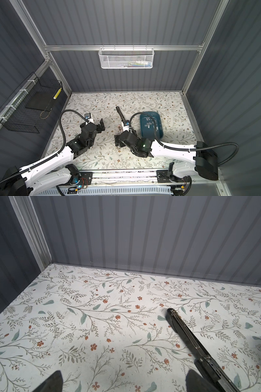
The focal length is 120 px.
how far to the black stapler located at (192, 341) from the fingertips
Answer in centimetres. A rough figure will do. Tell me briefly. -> Something like 26 centimeters.
